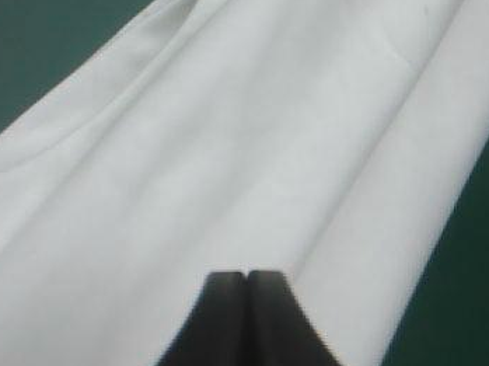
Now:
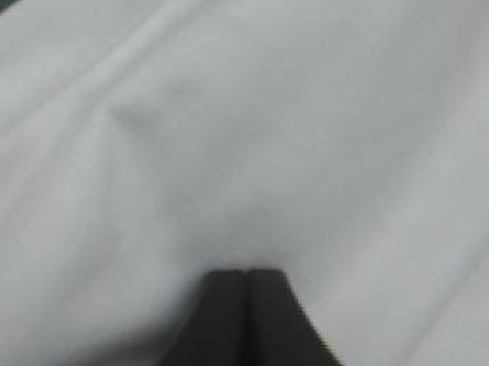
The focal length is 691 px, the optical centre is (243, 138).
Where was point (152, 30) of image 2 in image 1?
[125, 104]
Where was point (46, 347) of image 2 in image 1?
[72, 263]
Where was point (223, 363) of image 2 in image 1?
on the gripper
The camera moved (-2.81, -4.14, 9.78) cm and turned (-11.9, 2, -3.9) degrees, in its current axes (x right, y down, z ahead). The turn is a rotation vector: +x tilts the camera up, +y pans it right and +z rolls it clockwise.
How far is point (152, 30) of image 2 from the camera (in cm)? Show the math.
In image 1: (125, 104)
Lens distortion: small
Corrected for the turn = (125, 104) rotated by (11.9, -2, 3.9) degrees = (103, -53)
Shift in y = -53 − 30 = -83 px
Pixels from centre = -53 − 138 = -191 px
Depth = (focal length × move down − pixels from centre × move ahead) / shift = (691 × (-4.14) − (-191) × 9.78) / (-83) = (-2860.74 − (-1867.98)) / (-83) = -992.76 / (-83) = 12.0 cm
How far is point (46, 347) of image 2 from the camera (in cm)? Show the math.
In image 1: (72, 263)
Lens distortion: small
Corrected for the turn = (72, 263) rotated by (11.9, -2, 3.9) degrees = (45, 106)
Shift in y = 106 − 347 = -241 px
Pixels from centre = 106 − 138 = -32 px
Depth = (focal length × move down − pixels from centre × move ahead) / shift = (691 × (-4.14) − (-32) × 9.78) / (-241) = (-2860.74 − (-312.96)) / (-241) = -2547.78 / (-241) = 10.6 cm
